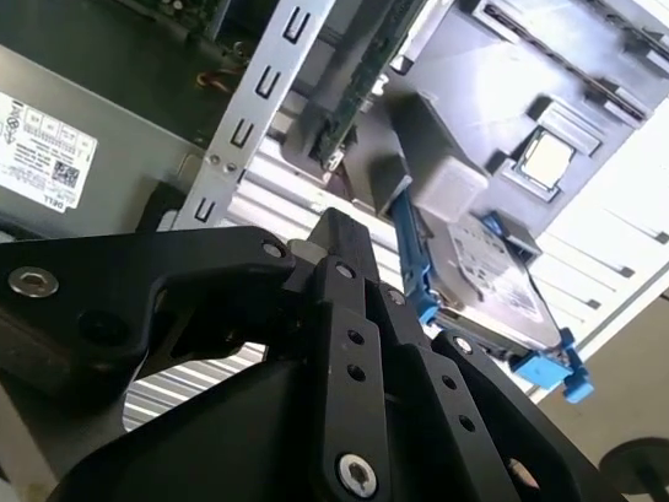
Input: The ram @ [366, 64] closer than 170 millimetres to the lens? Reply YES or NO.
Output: NO
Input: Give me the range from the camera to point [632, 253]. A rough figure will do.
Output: I'd estimate 415 millimetres.
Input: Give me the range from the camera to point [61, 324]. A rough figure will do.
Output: Maybe 66 millimetres.
